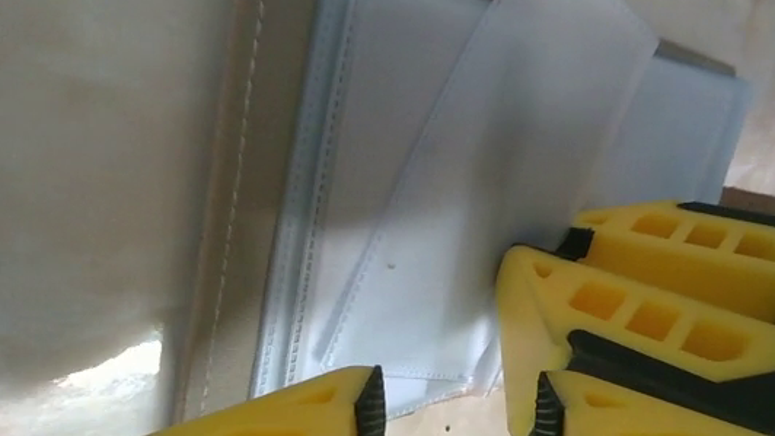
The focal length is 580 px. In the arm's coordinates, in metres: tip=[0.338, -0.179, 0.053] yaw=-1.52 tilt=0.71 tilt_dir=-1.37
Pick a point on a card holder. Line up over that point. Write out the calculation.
Card holder: at (255, 123)
Going straight down, the gripper lands at: (361, 314)
Error right in the picture ≈ -0.015 m
Error up in the picture ≈ 0.041 m
Picture right, in the arm's axes = (cos(yaw), sin(yaw)) = (cos(-1.52), sin(-1.52)) = (0.051, -0.999)
Picture up, in the arm's axes = (-sin(yaw), cos(yaw)) = (0.999, 0.051)
Move = error right × picture right + error up × picture up = -0.015 × (0.051, -0.999) + 0.041 × (0.999, 0.051) = (0.040, 0.017) m
New position = tip + move = (0.338, -0.179) + (0.040, 0.017) = (0.378, -0.162) m
Length of the move = √(0.040² + 0.017²) = 0.043 m
Lined up before the move (within 0.02 m)? 0.043 ≥ 0.02, so no
